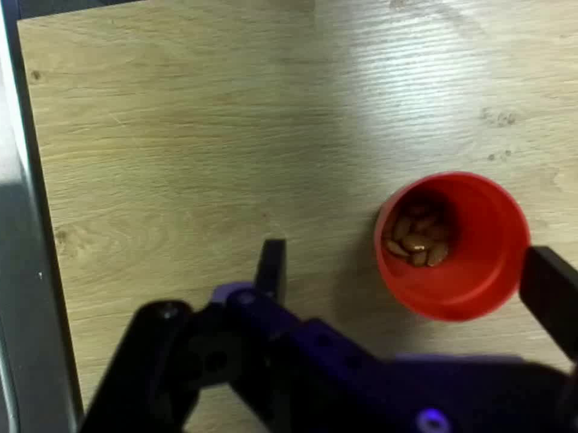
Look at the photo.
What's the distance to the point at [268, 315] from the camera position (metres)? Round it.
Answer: 0.11 metres
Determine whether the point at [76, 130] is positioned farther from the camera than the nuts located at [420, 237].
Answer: yes
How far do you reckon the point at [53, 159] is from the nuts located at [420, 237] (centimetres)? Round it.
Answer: 28 centimetres
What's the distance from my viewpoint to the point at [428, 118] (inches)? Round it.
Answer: 13 inches
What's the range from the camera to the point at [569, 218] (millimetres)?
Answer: 312 millimetres
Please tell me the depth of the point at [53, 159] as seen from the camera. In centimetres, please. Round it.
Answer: 35 centimetres
